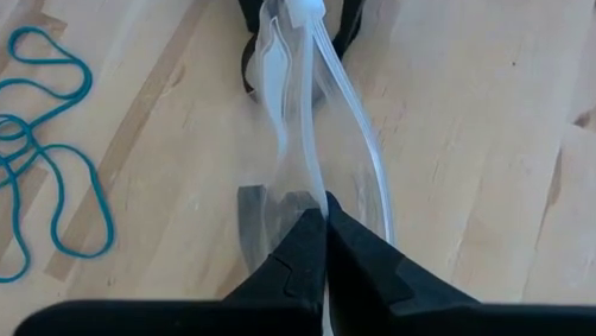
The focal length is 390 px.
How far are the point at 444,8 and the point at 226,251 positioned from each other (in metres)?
0.230

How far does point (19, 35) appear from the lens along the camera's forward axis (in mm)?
263

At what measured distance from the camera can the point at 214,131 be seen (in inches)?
9.99

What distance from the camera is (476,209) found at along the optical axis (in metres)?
0.249

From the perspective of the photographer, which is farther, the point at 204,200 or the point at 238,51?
the point at 238,51

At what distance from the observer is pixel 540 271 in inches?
9.53

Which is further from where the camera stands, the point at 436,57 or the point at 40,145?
the point at 436,57

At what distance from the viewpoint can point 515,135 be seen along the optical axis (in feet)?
0.860

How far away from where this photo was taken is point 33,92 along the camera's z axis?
254 millimetres

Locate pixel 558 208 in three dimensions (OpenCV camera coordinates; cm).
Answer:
(16.6, 2.6, 25.2)

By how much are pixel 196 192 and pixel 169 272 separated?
51 mm

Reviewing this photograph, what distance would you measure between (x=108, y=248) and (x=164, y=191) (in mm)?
48

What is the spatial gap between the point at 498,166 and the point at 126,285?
24.8 centimetres

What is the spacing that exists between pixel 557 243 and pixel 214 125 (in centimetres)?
23.1

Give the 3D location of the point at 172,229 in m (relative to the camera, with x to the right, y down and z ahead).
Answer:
(-0.079, 0.039, 0.238)

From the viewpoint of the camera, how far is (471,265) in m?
0.241

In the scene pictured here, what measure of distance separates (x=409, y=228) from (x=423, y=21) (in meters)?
0.149

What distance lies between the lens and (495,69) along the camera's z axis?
273 millimetres

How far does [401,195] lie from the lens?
249 mm

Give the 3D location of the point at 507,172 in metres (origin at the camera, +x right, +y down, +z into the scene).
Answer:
(0.136, 0.003, 0.256)
